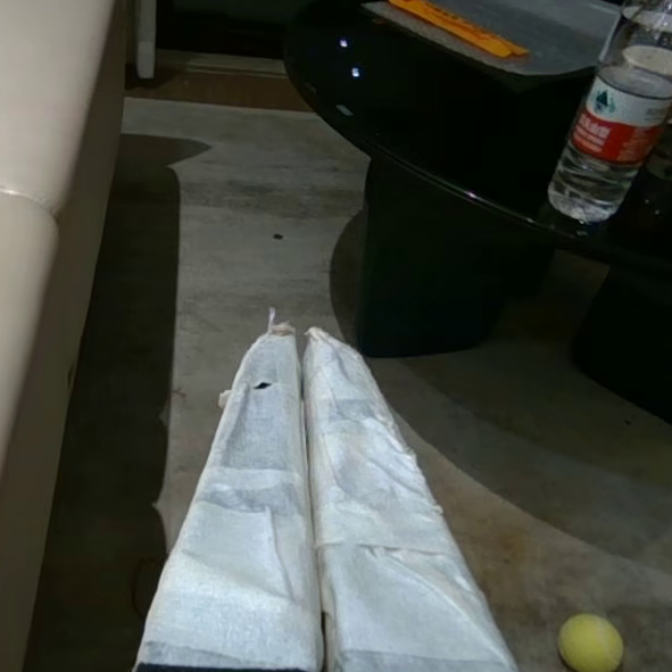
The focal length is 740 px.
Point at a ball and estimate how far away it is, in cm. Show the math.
Position in the image: (591, 645)
Edges: (557, 646), (624, 646)
Size in the image = 624 − 557 = 67 px
True size ≈ 7.0 cm
Distance = focal length × true size ÷ size in the image = 740 × 7.0 ÷ 67 = 77.3 cm
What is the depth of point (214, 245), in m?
1.38
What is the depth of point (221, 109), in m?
1.81
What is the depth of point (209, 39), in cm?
205.9
